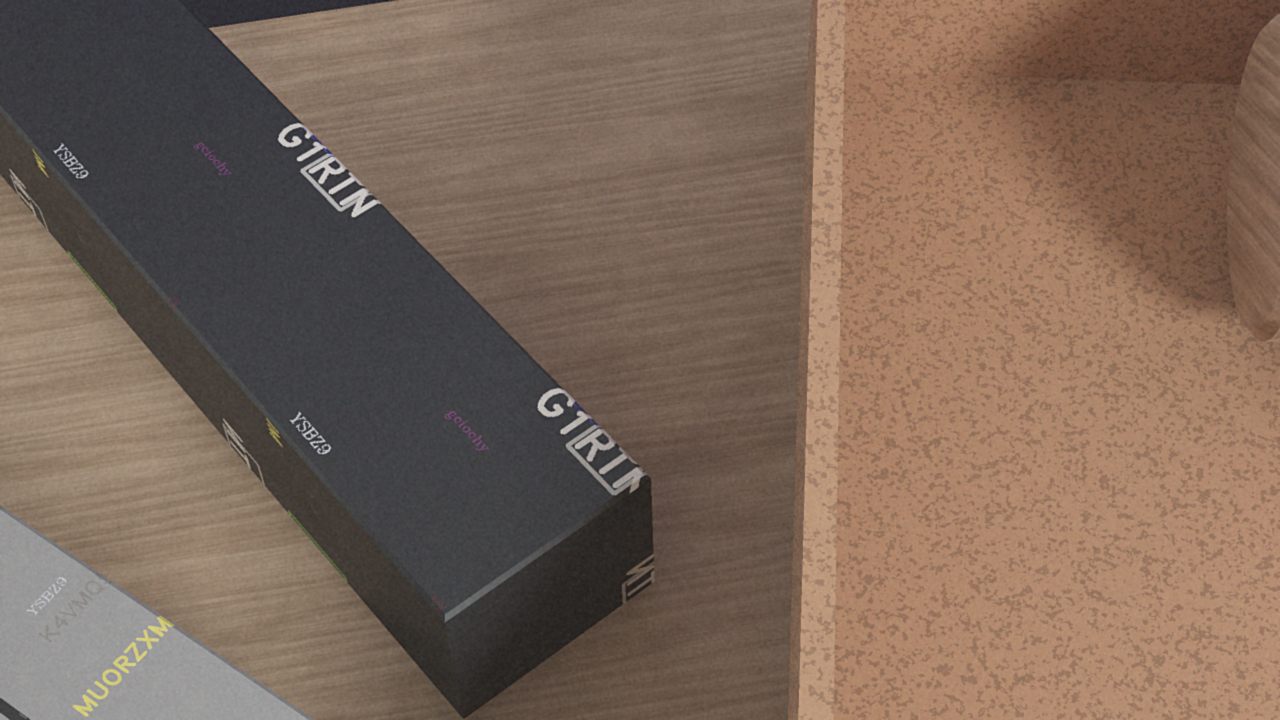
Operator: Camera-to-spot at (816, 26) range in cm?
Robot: 38
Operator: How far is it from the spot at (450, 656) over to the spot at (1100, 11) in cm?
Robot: 20
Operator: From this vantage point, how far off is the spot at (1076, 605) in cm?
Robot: 39
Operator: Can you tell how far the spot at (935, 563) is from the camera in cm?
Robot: 40
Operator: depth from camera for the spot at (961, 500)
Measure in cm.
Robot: 41
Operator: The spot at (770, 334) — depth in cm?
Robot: 43
